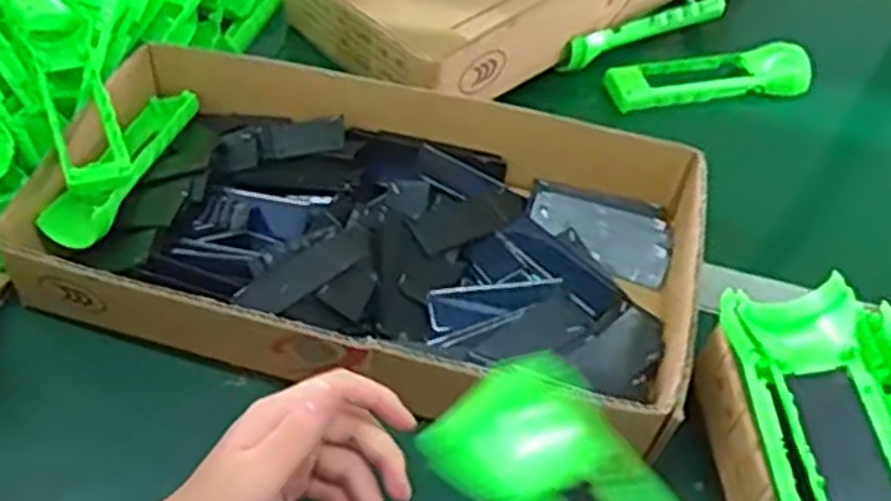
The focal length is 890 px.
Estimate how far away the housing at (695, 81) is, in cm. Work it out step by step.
Edges: (602, 85), (814, 65)
Actual span ≈ 17.8 cm
Span in the image = √((814 − 602)² + (85 − 65)²) = 213 px
Depth = focal length × actual span / span in the image = 890 × 17.8 / 213 = 74.4 cm
